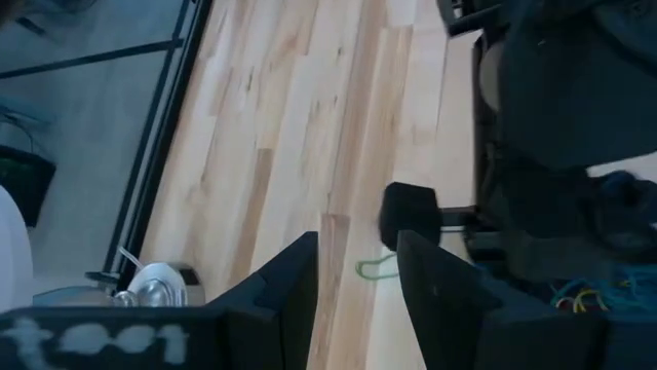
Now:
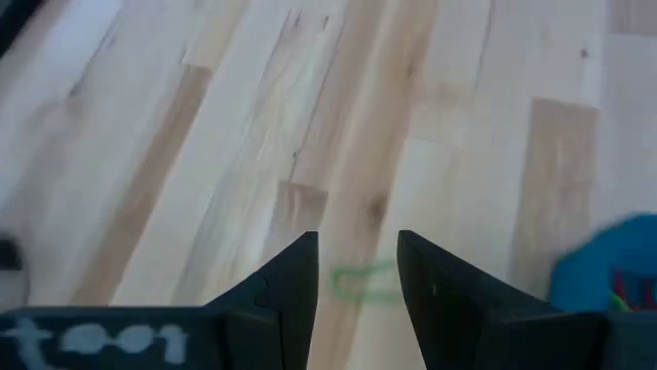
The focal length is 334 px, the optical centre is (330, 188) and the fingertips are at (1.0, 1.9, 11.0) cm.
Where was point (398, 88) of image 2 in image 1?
[386, 137]
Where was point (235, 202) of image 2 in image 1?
[298, 231]
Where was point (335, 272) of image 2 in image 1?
[360, 264]
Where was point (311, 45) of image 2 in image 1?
[329, 118]
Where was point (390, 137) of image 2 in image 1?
[384, 172]
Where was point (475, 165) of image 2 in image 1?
[440, 183]
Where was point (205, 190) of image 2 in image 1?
[281, 227]
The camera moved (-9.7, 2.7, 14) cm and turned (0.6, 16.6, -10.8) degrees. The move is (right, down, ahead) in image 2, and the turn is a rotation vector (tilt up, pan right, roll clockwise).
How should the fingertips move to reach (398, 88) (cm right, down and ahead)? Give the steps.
In image 1: (386, 137)
Lens distortion: small
Without the rotation = (386, 137) rotated by (-0.6, -16.6, 10.8) degrees = (297, 143)
Parallax in x = 297 − 398 = -101 px
Pixels from centre = 297 − 330 = -33 px
Depth = (focal length × move right − pixels from centre × move ahead) ÷ parallax = (334 × (-9.7) − (-33) × 14) ÷ (-101) = (-3239.8 − (-462)) ÷ (-101) = -2777.8 ÷ (-101) = 27.5 cm
Right of the camera = (x − centre x) × depth ÷ focal length = (398 − 330) × 27.5 ÷ 334 = 5.6 cm
Down from the camera = (y − centre y) × depth ÷ focal length = (88 − 188) × 27.5 ÷ 334 = -8.2 cm
From the fingertips = (right, down, depth) − fingertips = (5.6, -8.2, 27.5) − (1.0, 1.9, 11.0) = (4.6, -10.1, 16.5) cm
Would closing now pinch that exact spot? no
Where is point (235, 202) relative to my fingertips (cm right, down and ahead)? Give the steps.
In image 1: (298, 231)
Lens distortion: small
Without the rotation = (298, 231) rotated by (-0.6, -16.6, 10.8) degrees = (186, 221)
Parallax in x = 186 − 235 = -49 px
Pixels from centre = 186 − 330 = -144 px
Depth = (focal length × move right − pixels from centre × move ahead) ÷ parallax = (334 × (-9.7) − (-144) × 14) ÷ (-49) = (-3239.8 − (-2016)) ÷ (-49) = -1223.8 ÷ (-49) = 25.0 cm
Right of the camera = (x − centre x) × depth ÷ focal length = (235 − 330) × 25.0 ÷ 334 = -7.1 cm
Down from the camera = (y − centre y) × depth ÷ focal length = (202 − 188) × 25.0 ÷ 334 = 1.0 cm
From the fingertips = (right, down, depth) − fingertips = (-7.1, 1.0, 25.0) − (1.0, 1.9, 11.0) = (-8.1, -0.9, 14.0) cm
Would closing now pinch that exact spot? no
